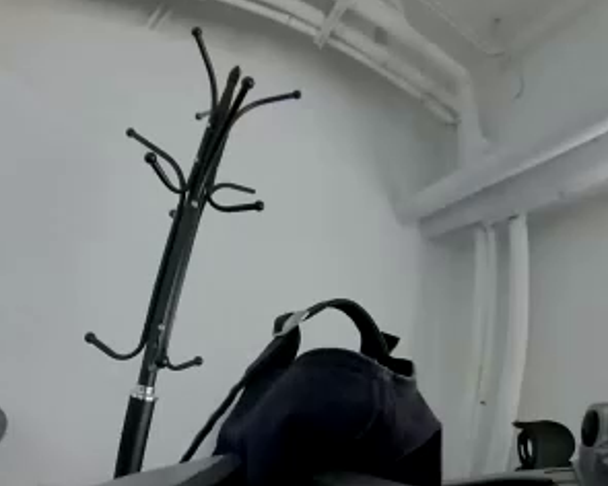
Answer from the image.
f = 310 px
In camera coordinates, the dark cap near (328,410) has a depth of 3.1 inches.
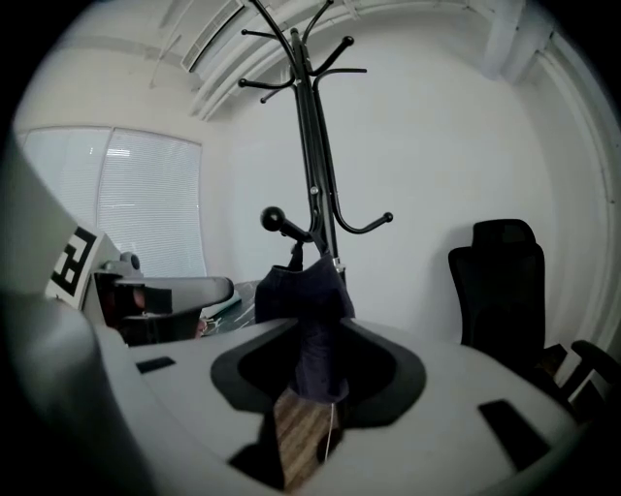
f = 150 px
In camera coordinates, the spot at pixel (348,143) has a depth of 30.8 inches.
